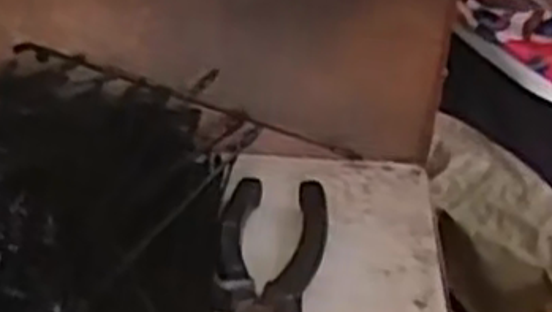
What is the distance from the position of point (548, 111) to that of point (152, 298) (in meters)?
0.64

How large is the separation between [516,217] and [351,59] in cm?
37.8

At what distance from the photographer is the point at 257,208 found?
539 millimetres

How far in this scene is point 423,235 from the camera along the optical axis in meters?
0.54

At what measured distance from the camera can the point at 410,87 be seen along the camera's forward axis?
574 mm

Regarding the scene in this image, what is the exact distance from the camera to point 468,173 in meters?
0.91

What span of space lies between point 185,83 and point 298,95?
0.06 m

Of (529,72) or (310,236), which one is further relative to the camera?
(529,72)

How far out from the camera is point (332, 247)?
522 mm

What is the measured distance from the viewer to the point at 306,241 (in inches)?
19.96

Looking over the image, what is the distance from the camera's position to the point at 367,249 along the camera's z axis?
0.52 metres

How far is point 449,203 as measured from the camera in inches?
35.63

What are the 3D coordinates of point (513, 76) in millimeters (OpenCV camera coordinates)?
(218, -73, 975)

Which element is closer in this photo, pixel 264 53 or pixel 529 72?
pixel 264 53

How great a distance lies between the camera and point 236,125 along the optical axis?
1.810 feet

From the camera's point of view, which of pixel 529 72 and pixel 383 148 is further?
pixel 529 72

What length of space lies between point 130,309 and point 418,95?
239 millimetres

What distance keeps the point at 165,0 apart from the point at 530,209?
0.45 metres

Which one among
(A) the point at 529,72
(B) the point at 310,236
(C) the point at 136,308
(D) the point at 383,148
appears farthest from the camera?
(A) the point at 529,72

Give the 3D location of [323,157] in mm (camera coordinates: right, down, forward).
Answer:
(26, 1, 577)

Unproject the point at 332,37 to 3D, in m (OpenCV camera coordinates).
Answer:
(0.029, -0.063, 0.540)

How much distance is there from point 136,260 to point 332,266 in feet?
0.37

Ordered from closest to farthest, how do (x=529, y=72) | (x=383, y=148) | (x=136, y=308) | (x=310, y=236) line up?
1. (x=136, y=308)
2. (x=310, y=236)
3. (x=383, y=148)
4. (x=529, y=72)
